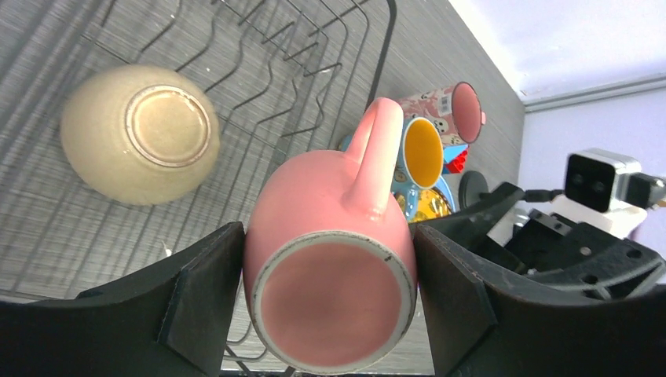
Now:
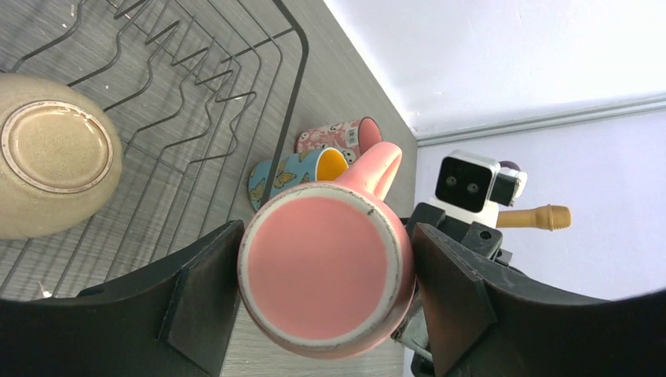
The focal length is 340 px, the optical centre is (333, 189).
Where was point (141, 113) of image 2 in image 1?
[237, 91]
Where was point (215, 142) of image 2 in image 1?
[304, 116]
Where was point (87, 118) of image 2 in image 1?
[189, 100]
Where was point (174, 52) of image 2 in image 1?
[265, 29]
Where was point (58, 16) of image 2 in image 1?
[167, 8]
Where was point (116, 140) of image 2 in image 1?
[214, 118]
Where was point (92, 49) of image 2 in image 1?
[194, 35]
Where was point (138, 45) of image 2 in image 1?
[233, 26]
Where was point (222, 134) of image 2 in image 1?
[310, 108]
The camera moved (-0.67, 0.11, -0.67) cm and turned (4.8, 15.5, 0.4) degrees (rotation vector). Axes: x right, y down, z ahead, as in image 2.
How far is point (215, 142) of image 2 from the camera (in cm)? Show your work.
Match in image 1: (304, 116)
Lens distortion: small
With the camera's turn undone = (304, 116) rotated by (-4.8, -15.5, -0.4) degrees = (207, 142)
Parallax in x = 207 - 215 = -8 px, too small to triangulate
Estimated depth: about 41.4 cm
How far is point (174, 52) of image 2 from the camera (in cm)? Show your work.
Match in image 1: (265, 29)
Lens distortion: small
With the camera's turn undone = (265, 29) rotated by (-4.8, -15.5, -0.4) degrees = (165, 50)
Parallax in x = 165 - 174 = -9 px, too small to triangulate
Estimated depth: about 37.7 cm
